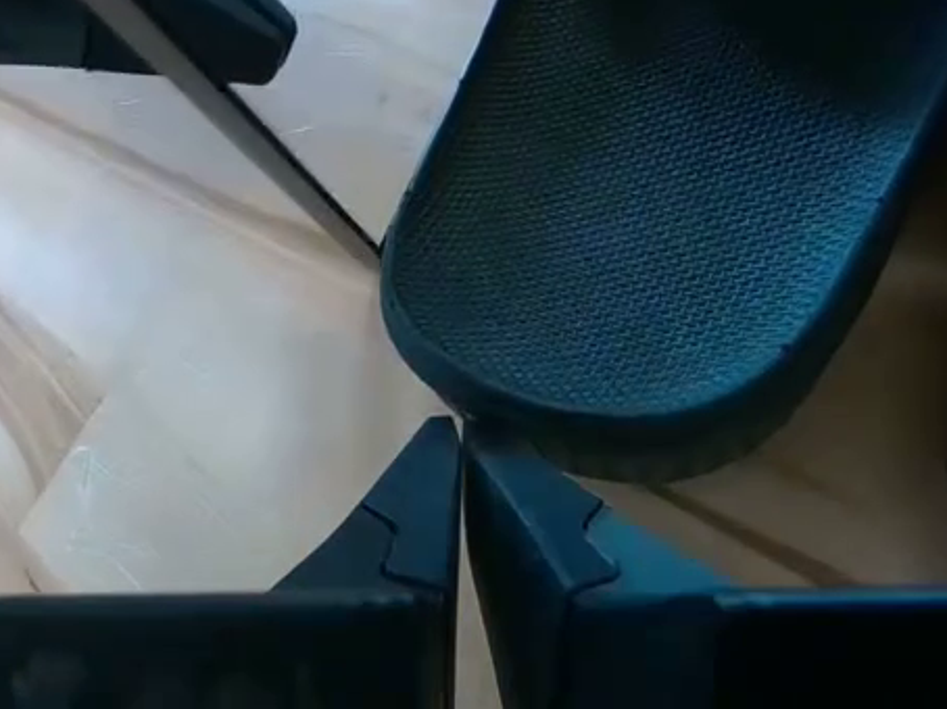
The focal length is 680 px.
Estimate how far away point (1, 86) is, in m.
0.257
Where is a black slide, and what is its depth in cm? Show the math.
Pixel: (643, 230)
Endpoints: (482, 39), (886, 257)
Apparent size = √((886 − 482)² + (257 − 39)²) = 459 px
Real size ≈ 7.7 cm
Distance from the camera = focal length × real size / apparent size = 680 × 7.7 / 459 = 11.4 cm
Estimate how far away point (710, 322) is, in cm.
9.6
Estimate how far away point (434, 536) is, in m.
0.067
